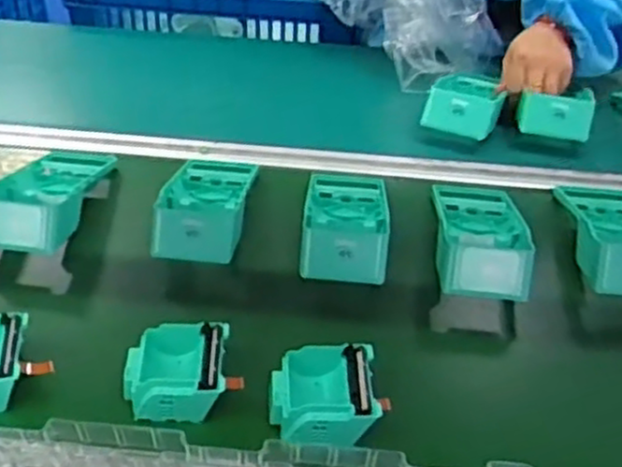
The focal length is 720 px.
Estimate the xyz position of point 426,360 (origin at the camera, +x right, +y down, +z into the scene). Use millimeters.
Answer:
(111, 123, 687)

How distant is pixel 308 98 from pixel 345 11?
136mm

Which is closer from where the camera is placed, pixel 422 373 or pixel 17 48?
pixel 422 373

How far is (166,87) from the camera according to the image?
1.278m

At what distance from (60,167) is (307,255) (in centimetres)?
33.2

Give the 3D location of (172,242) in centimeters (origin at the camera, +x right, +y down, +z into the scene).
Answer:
(-13.3, 1.0, 69.0)

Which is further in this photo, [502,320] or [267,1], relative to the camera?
[267,1]

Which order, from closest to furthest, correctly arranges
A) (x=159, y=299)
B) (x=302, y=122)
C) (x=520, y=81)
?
1. (x=159, y=299)
2. (x=520, y=81)
3. (x=302, y=122)

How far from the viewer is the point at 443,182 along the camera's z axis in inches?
34.26

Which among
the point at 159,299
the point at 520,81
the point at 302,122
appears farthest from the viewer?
the point at 302,122

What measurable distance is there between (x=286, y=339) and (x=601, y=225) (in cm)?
38.7

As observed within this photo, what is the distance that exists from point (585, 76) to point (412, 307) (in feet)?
1.627

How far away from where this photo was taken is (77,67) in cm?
127.7

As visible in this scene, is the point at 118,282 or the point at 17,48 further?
the point at 17,48

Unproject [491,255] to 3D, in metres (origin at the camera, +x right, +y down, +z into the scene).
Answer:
(0.166, 0.022, 0.681)

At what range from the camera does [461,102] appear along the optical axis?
922 mm

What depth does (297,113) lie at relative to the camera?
3.878ft

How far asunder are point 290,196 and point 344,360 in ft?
0.927

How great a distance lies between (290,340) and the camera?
64.4cm

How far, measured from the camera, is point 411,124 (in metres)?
1.039

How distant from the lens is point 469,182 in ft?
2.869

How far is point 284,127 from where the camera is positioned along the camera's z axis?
1200 mm

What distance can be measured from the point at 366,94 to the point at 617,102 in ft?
1.184
